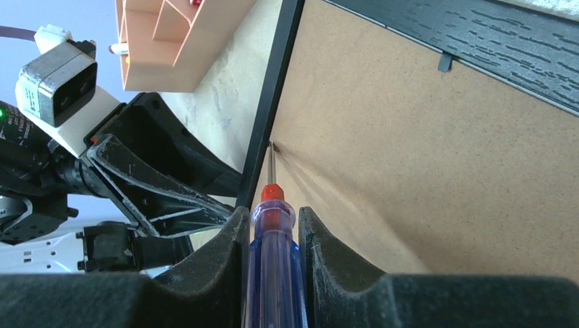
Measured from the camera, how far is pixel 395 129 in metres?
0.15

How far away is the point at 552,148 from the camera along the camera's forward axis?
0.10m

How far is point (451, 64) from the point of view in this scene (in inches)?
4.90

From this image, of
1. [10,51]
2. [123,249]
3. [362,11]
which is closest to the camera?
[362,11]

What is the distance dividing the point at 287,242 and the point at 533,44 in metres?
0.10

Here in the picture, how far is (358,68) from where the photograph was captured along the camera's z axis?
166 millimetres

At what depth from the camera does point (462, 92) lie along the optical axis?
0.400 feet

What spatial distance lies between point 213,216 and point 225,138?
4.84 inches

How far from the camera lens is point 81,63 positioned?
0.714 feet

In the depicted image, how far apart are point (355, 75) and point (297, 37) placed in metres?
0.06

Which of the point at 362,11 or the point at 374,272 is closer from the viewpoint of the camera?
the point at 374,272

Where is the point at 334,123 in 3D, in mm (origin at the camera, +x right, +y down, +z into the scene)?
(24, -21, 183)

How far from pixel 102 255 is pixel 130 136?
0.31 meters

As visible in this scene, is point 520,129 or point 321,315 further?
point 520,129

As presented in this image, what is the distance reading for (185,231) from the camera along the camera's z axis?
28.8 centimetres

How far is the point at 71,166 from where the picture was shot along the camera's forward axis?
0.942 ft

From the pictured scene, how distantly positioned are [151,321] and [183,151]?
25.6 cm

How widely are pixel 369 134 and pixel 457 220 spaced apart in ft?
0.18

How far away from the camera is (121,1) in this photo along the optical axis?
0.45 m

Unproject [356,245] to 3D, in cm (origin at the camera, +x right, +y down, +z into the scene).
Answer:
(3.4, 4.1, 17.0)

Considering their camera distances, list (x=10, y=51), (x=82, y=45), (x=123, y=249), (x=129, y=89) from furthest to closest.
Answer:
(x=10, y=51) → (x=123, y=249) → (x=129, y=89) → (x=82, y=45)

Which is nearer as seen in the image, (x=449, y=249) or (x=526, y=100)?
(x=526, y=100)

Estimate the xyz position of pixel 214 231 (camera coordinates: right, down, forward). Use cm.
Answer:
(-9.3, 8.4, 41.6)
